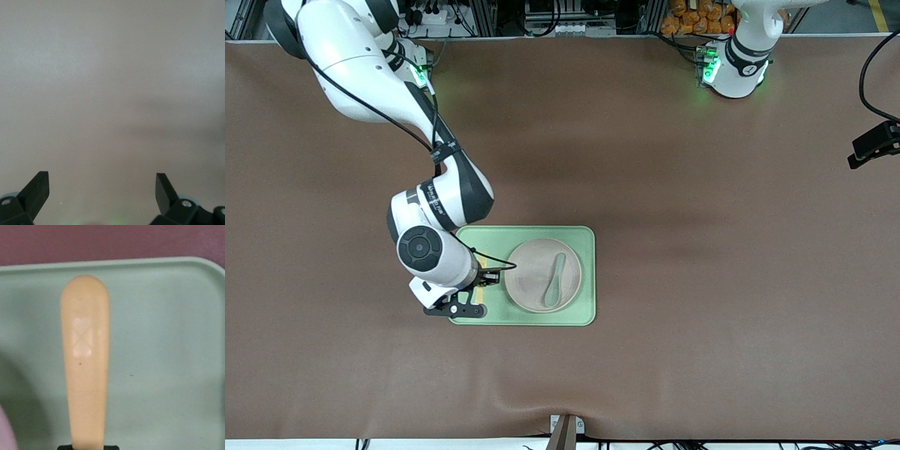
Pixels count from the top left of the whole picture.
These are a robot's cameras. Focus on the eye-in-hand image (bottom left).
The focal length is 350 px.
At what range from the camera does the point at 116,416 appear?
24.2 cm

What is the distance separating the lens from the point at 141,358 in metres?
0.234

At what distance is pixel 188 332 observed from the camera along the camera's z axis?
0.754 ft

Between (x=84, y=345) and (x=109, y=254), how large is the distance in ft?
0.376

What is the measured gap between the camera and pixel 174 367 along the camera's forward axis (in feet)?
0.770

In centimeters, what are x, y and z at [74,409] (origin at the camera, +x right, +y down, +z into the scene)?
(-1.5, 2.9, 13.8)

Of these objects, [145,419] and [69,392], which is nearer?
[69,392]

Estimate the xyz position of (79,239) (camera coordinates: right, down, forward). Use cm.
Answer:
(-2.1, -6.2, 22.4)

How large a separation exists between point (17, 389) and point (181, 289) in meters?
0.130

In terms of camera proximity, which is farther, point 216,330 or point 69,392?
point 216,330

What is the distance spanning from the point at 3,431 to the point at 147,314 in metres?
0.130

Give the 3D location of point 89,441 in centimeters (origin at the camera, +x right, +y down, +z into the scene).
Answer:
(-1.0, 4.2, 14.2)

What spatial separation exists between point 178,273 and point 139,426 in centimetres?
10.7

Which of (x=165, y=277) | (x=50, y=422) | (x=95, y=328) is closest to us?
(x=95, y=328)

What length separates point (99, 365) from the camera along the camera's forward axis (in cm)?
12.9

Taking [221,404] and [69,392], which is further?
[221,404]

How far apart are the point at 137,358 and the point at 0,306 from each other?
0.321ft

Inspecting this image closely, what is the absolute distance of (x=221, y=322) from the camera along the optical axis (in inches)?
8.97

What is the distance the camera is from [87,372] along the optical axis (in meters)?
0.129

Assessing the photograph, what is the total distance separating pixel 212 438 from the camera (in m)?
0.242

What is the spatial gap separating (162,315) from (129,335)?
0.082ft

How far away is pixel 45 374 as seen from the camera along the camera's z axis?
0.785 feet

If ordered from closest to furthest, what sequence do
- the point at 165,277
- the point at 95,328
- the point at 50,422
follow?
the point at 95,328, the point at 165,277, the point at 50,422
